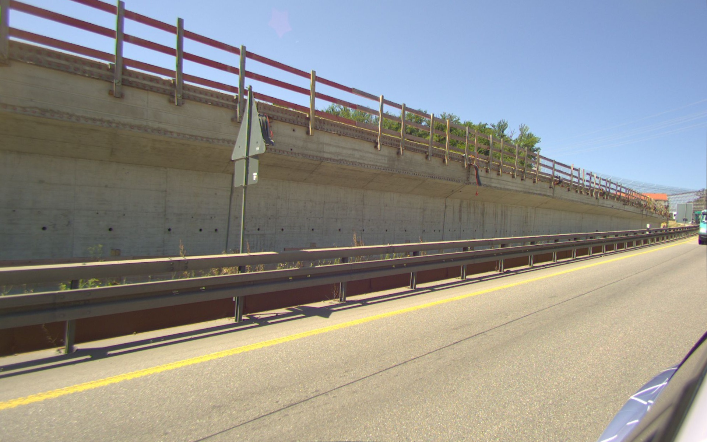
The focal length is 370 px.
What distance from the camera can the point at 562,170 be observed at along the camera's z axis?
74.4 feet

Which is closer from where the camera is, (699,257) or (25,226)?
(25,226)

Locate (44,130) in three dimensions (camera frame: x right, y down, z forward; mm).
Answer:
(-5651, -1533, 6784)

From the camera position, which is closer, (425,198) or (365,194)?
(365,194)

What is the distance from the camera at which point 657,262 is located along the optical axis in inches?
507

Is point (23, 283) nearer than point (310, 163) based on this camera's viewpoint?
Yes

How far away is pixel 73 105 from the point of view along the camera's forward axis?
22.2 feet

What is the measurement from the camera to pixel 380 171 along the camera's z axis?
40.2 ft

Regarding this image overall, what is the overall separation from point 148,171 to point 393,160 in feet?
24.2

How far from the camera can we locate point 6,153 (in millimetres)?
6951

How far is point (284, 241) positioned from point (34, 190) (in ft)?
19.1

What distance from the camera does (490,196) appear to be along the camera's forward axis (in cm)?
1826

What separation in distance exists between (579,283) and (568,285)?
16.7 inches

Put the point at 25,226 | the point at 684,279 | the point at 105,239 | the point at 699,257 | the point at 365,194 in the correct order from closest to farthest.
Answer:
1. the point at 25,226
2. the point at 105,239
3. the point at 684,279
4. the point at 365,194
5. the point at 699,257

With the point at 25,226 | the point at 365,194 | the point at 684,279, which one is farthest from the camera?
the point at 365,194

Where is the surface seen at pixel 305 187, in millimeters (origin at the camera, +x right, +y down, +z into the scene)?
(-1339, -878, 11424)

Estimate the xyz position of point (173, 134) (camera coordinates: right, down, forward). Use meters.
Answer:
(-3.79, -1.72, 7.93)

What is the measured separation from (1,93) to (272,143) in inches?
188

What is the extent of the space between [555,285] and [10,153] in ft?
37.7

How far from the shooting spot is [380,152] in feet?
39.5

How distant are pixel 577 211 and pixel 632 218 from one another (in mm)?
21551

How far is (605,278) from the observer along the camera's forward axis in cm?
930

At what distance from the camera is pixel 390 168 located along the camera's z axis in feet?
40.7
